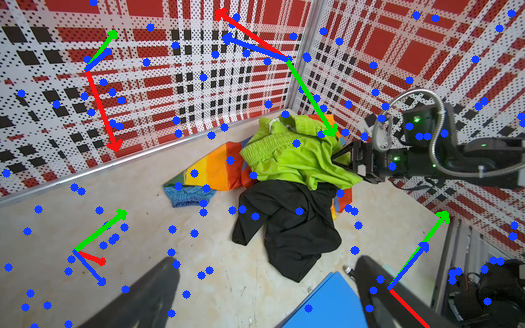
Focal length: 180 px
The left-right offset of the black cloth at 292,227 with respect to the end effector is 0.07 m to the right.
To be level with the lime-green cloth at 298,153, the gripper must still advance 0.35 m.
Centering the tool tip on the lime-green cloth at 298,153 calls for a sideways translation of 0.09 m to the right.
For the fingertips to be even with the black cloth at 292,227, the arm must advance 0.25 m.
